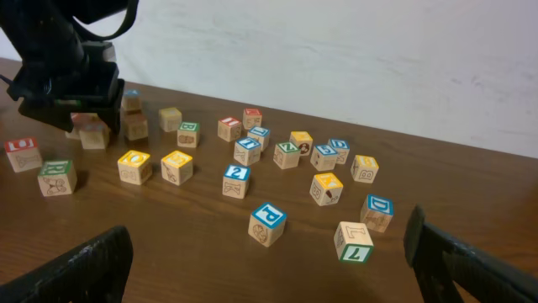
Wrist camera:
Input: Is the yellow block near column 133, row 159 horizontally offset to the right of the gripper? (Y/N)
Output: N.
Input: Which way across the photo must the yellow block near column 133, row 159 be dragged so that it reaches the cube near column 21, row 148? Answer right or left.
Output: left
